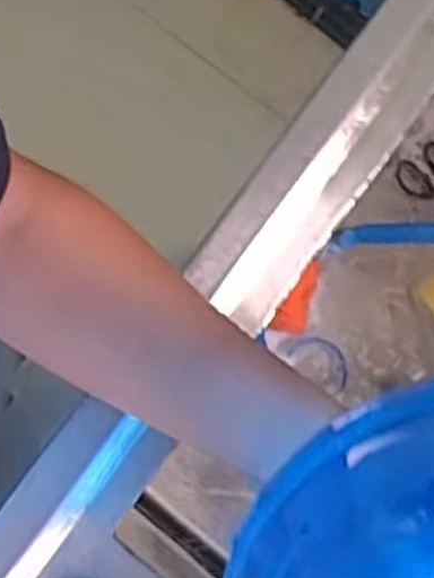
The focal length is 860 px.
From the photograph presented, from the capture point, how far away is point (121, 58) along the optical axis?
152.8cm

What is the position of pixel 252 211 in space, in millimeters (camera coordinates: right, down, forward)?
(22, -49, 547)

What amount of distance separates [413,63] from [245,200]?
14.5 cm

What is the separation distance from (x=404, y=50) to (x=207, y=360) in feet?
0.90

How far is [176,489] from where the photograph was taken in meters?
0.87

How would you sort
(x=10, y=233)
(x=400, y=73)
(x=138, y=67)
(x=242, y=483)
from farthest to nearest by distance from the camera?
1. (x=138, y=67)
2. (x=242, y=483)
3. (x=400, y=73)
4. (x=10, y=233)

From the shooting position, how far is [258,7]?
1.49m

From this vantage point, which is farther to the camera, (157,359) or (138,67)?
(138,67)

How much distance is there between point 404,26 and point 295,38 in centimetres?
96.2

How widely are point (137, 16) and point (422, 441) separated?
1.26 metres

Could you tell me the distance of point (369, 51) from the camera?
1.840 ft

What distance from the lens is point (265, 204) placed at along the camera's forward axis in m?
0.55

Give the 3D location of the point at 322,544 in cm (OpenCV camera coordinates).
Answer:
(4.4, 10.9, 39.6)

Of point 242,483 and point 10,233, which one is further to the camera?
point 242,483

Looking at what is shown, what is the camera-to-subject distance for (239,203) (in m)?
0.54

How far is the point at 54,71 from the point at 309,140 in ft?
3.68

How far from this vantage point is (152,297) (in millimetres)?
424

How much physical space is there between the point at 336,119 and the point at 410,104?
51mm

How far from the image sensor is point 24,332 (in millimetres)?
416

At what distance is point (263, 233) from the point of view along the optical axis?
543mm

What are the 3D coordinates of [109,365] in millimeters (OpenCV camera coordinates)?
(-53, 37, 423)

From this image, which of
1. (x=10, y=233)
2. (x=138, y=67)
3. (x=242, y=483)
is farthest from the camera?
(x=138, y=67)

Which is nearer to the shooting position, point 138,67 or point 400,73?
point 400,73
